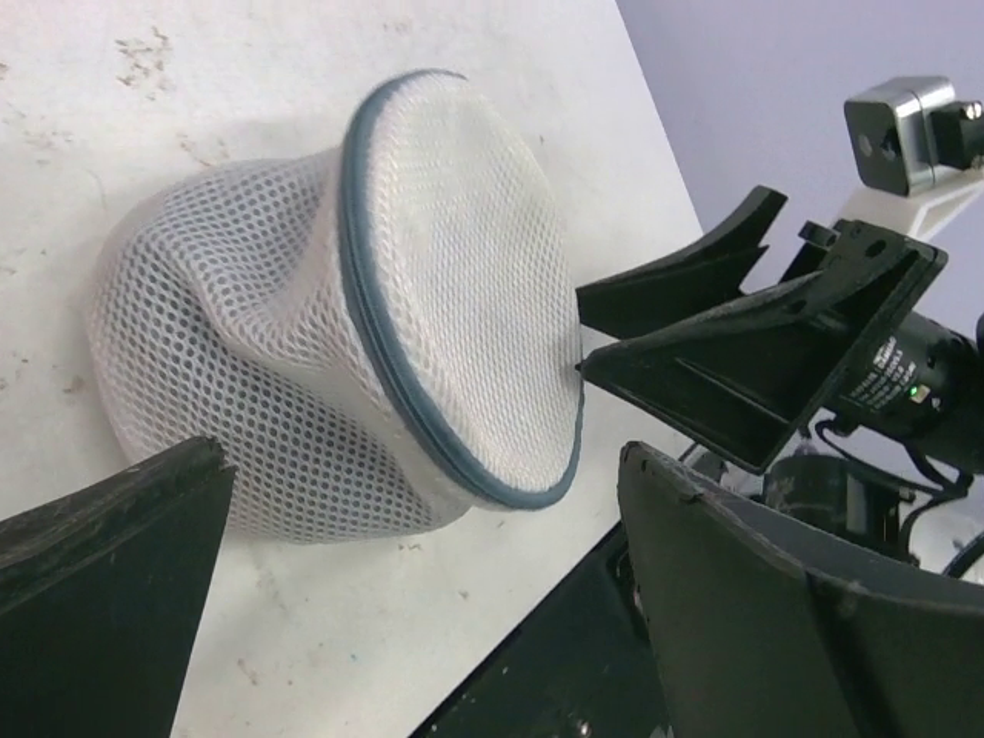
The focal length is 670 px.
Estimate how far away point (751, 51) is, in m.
0.640
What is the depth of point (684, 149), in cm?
70.6
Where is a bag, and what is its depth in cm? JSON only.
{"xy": [334, 303], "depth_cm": 18.0}
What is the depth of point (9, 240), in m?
0.255
